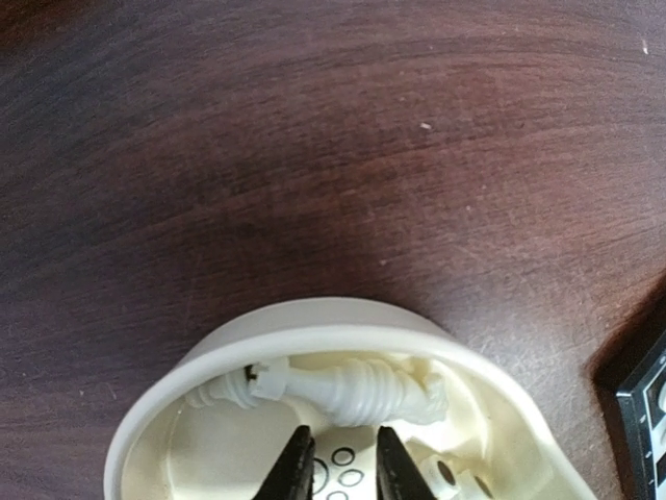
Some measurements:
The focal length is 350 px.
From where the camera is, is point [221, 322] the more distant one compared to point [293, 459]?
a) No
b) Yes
b)

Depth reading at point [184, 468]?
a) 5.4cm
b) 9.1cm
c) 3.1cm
b)

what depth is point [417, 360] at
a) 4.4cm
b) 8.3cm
b)

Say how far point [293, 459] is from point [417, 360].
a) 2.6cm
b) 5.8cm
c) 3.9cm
c)

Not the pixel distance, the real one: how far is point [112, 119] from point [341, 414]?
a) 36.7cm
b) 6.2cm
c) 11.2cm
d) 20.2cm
c)

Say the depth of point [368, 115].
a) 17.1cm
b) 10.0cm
b)

